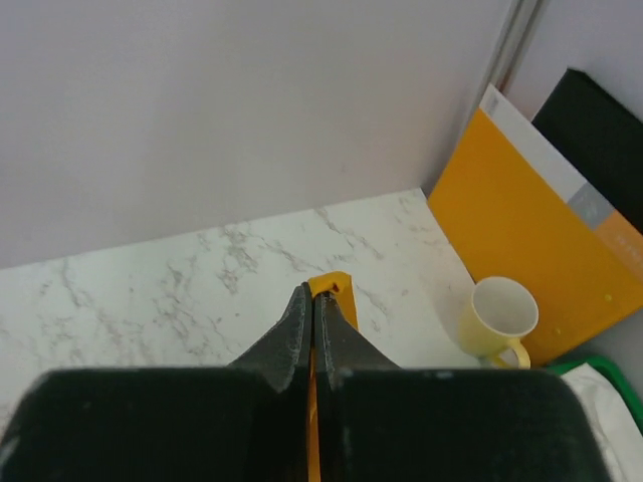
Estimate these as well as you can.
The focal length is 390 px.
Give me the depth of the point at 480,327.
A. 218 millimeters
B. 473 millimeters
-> B.
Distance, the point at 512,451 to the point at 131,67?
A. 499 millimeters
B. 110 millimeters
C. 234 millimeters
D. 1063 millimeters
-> A.
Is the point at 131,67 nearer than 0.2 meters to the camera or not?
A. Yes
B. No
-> B.
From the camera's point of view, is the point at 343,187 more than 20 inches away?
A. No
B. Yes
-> B.
